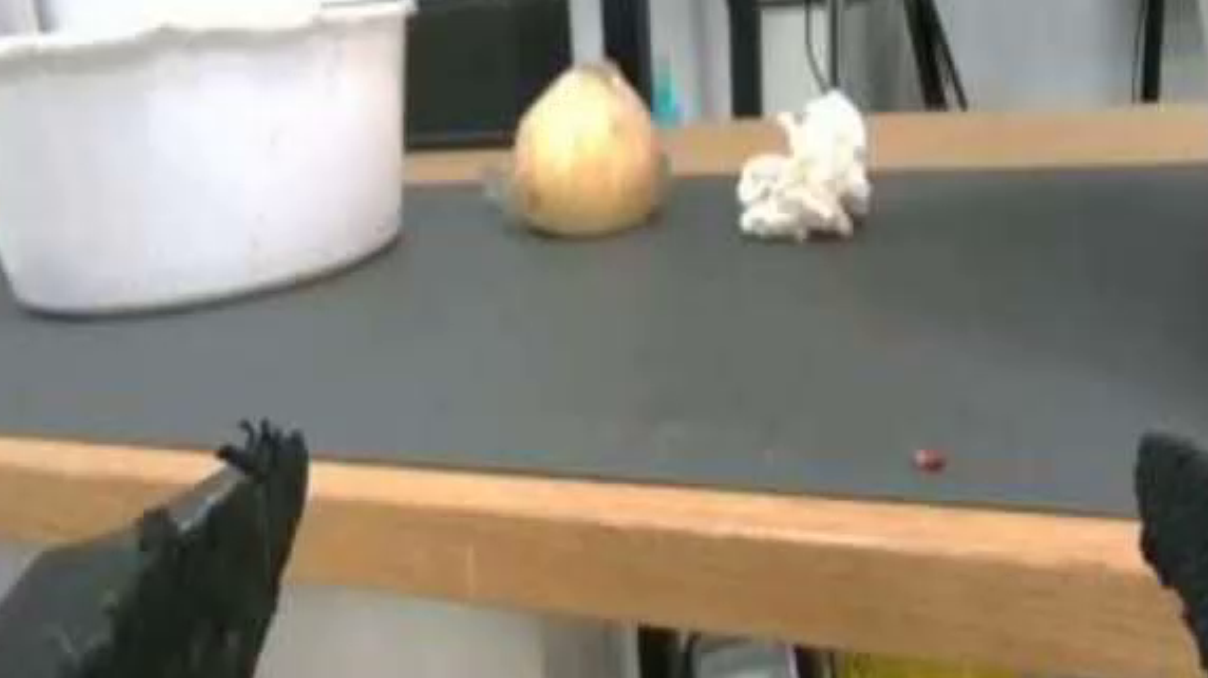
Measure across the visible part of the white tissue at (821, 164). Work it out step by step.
Actual size ≈ 6.0 cm
Edge pixels: (742, 170), (865, 162)
Apparent size = √((865 - 742)² + (170 - 162)²) = 123 px
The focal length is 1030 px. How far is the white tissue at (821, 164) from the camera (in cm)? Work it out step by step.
Depth = focal length · actual size / apparent size = 1030 · 6.0 / 123 = 50.2 cm
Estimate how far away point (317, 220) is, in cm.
48.8
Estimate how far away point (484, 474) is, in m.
0.304
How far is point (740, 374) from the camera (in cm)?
34.8
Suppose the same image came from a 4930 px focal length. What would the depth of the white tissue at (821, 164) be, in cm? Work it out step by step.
Depth = focal length · actual size / apparent size = 4930 · 6.0 / 123 = 240.5 cm
